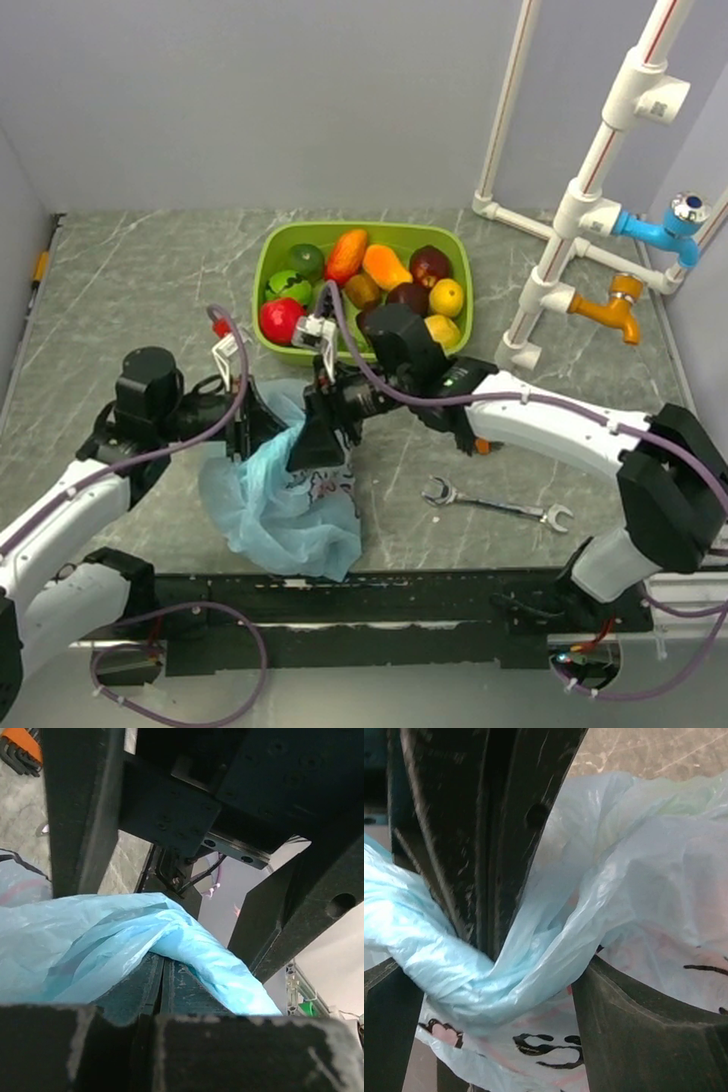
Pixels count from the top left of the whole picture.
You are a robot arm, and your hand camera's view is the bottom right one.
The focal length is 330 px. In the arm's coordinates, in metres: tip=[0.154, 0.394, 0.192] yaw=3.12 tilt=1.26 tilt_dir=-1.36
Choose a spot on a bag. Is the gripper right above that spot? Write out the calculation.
Bag: at (486, 978)
Going straight down, the gripper lands at: (497, 949)
Offset right in the picture ≈ 0.020 m (measured in the arm's xy plane; from this camera angle, the point appears left of the landing spot)
Offset up in the picture ≈ -0.017 m
Picture right, in the arm's axes = (cos(yaw), sin(yaw)) = (cos(3.12), sin(3.12)) = (-1.000, 0.022)
Picture up, in the arm's axes = (-sin(yaw), cos(yaw)) = (-0.022, -1.000)
Move = offset right * picture right + offset up * picture up = 0.020 * (-1.000, 0.022) + (-0.017) * (-0.022, -1.000) = (-0.020, 0.017) m
New position = tip + move = (0.154, 0.394) + (-0.020, 0.017) = (0.134, 0.411) m
Length of the move = sqrt((-0.020)^2 + 0.017^2) = 0.026 m
Lined up (within 0.02 m)? 0.026 >= 0.02, so no
